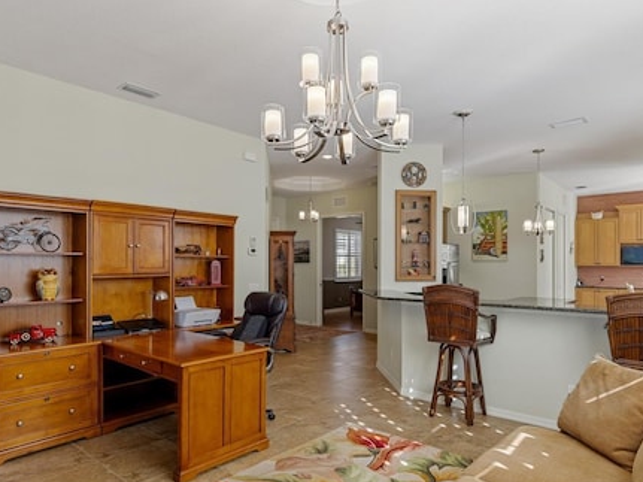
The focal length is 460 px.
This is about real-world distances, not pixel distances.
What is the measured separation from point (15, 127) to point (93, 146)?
60 cm

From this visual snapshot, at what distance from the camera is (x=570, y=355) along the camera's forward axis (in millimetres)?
3616

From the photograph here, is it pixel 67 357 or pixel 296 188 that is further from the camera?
pixel 296 188

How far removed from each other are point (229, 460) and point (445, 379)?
84.7 inches

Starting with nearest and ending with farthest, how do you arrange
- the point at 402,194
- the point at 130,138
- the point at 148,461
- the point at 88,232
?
the point at 148,461
the point at 88,232
the point at 130,138
the point at 402,194

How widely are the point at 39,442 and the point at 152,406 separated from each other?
908mm

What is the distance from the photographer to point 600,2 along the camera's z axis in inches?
107

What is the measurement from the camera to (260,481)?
2.72 meters

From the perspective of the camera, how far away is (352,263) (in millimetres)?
11860

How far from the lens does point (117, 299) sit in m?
4.16

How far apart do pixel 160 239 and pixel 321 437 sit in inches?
88.6

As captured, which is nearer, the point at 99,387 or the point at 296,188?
the point at 99,387

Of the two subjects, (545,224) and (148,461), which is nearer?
(148,461)

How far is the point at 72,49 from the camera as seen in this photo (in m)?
3.34

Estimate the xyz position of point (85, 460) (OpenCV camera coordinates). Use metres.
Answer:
(-1.60, 1.49, 3.02)

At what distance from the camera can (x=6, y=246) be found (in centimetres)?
342

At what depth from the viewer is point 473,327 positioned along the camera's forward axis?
3.62 m

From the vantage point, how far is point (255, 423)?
321 centimetres

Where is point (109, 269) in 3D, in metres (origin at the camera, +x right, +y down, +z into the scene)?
(-1.77, 0.24, 3.83)

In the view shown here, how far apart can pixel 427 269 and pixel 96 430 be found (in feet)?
13.3

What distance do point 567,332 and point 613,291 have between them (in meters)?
6.12

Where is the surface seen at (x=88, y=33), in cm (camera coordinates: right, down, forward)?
(-154, -136, 311)

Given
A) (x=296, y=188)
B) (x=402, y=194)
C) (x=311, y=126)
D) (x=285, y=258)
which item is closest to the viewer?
(x=311, y=126)
